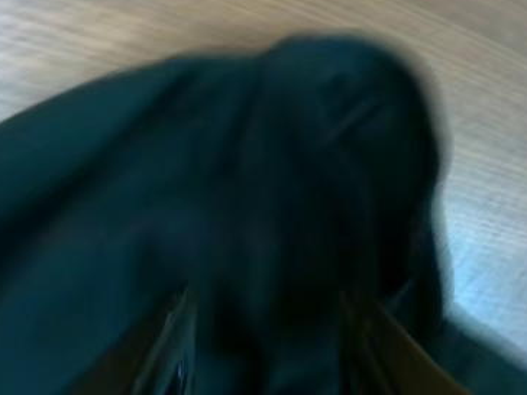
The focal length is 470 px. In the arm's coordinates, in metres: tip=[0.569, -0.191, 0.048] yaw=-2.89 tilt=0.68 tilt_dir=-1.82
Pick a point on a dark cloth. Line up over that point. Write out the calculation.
Dark cloth: pixel (229, 175)
Spot straight below the gripper: (206, 267)
Error right in the picture ≈ 0.006 m
Error up in the picture ≈ 0.027 m
Picture right, in the arm's axes = (cos(yaw), sin(yaw)) = (cos(-2.89), sin(-2.89)) = (-0.969, -0.249)
Picture up, in the arm's axes = (-sin(yaw), cos(yaw)) = (0.249, -0.969)
Move = error right × picture right + error up × picture up = 0.006 × (-0.969, -0.249) + 0.027 × (0.249, -0.969) = (0.001, -0.028) m
New position = tip + move = (0.569, -0.191) + (0.001, -0.028) = (0.570, -0.219) m
Distance to move = √(0.001² + (-0.028)²) = 0.028 m
Already lined up (within 0.02 m)? 0.028 ≥ 0.02, so no
